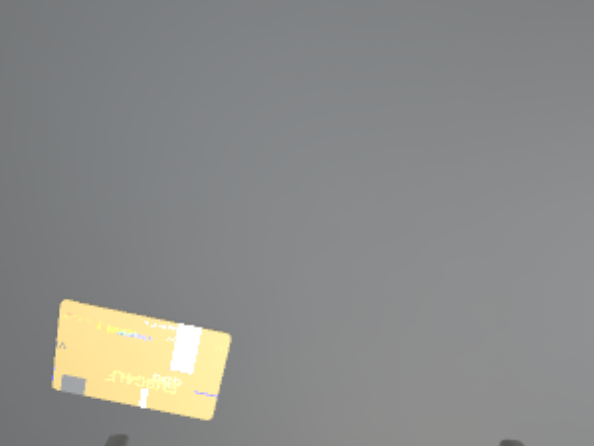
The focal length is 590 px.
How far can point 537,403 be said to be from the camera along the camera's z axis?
31.1 centimetres

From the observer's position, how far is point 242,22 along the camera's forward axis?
0.245 metres

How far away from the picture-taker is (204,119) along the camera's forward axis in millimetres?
256

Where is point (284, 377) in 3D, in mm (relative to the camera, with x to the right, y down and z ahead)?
(-7, 79, 300)

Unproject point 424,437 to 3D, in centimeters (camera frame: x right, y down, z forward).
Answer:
(6.8, 11.4, 31.5)

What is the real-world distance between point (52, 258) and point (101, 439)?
0.107 meters

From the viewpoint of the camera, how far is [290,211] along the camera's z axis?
0.890 feet

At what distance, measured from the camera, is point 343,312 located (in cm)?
28.9

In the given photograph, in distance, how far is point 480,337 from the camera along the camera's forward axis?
0.297 metres

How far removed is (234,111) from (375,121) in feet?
0.198

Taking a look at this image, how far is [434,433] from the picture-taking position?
1.031 feet

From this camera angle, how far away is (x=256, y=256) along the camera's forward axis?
27.8cm

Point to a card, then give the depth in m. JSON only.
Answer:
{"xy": [139, 359], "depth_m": 0.292}

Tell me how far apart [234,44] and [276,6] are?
22 millimetres
